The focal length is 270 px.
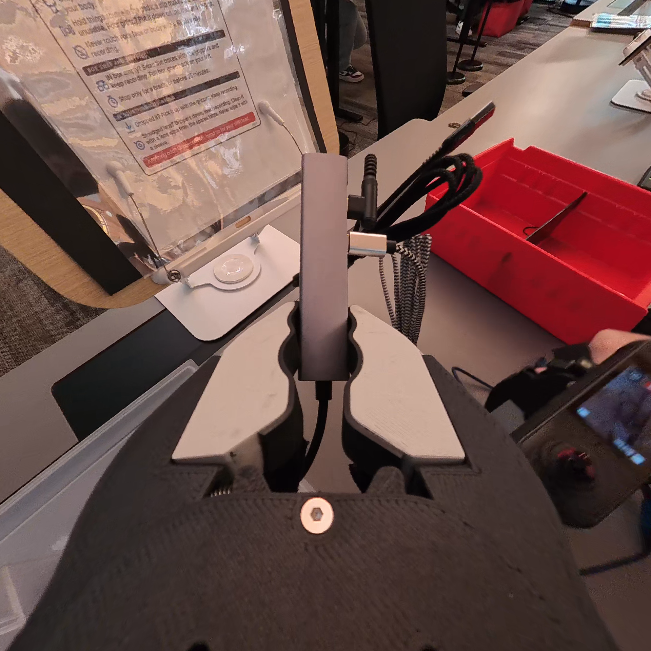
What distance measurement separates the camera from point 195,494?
0.185 feet

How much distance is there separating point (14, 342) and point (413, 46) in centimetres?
193.4

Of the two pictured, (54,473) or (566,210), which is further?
(566,210)

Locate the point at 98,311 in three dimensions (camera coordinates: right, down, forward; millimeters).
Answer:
(-1097, -66, 1320)

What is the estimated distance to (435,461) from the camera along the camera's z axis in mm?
63

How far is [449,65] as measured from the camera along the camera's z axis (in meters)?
2.872

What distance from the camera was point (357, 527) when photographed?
4.8 cm

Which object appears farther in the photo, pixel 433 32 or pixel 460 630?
pixel 433 32

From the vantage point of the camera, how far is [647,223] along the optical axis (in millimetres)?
379

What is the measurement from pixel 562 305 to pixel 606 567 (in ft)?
0.855

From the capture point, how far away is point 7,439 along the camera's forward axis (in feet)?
1.030

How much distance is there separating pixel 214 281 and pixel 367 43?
417.2cm

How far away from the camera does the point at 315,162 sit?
0.426ft

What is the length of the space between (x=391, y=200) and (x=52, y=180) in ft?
0.787

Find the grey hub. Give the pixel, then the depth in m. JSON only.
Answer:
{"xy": [323, 260], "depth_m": 0.124}

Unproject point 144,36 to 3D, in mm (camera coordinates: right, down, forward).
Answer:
(-133, -213, 201)

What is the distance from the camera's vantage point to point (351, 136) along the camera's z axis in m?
2.127

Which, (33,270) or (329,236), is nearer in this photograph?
(329,236)
